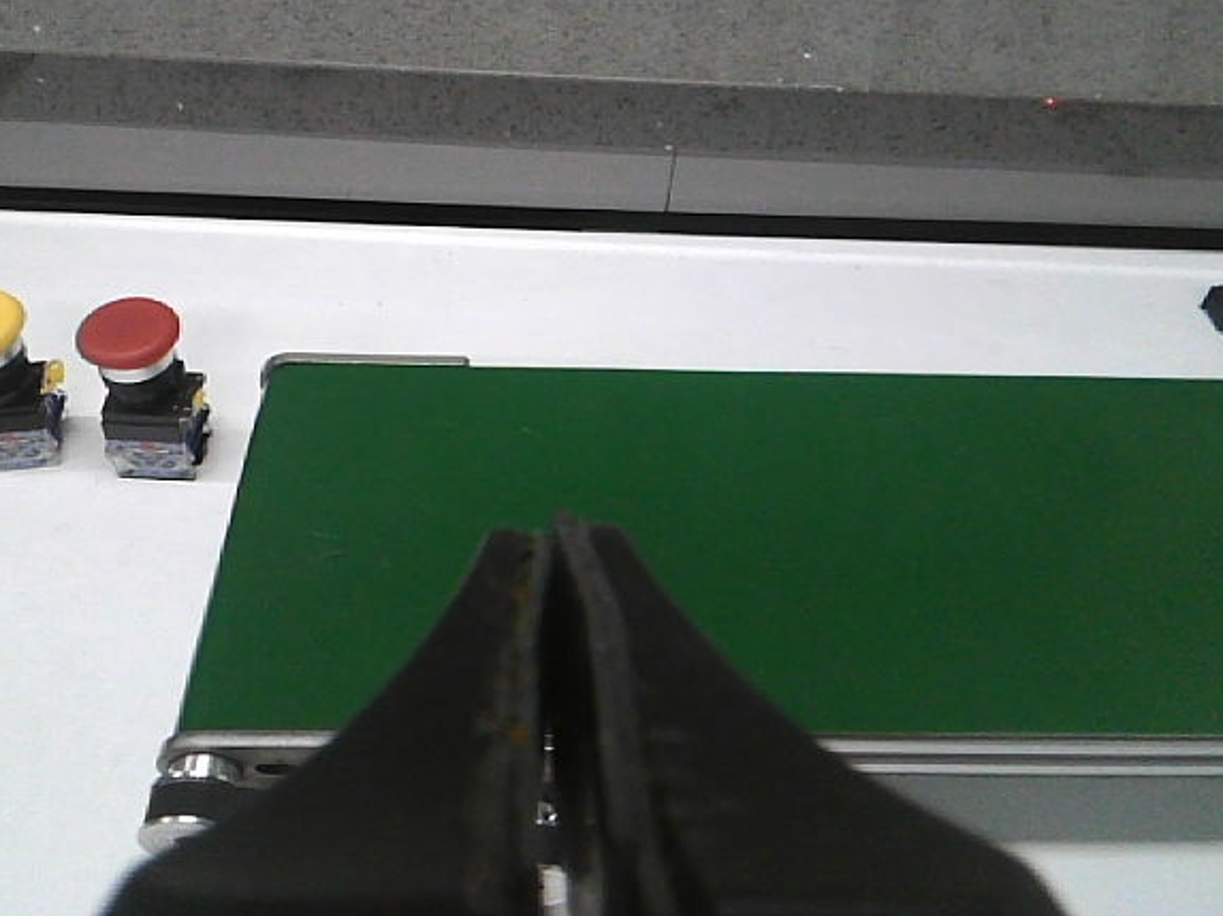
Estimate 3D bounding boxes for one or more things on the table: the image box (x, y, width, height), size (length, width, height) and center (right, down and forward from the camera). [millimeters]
- black plastic part: [102, 361, 103, 81], [40, 19, 53], [-185, -12, 424] mm

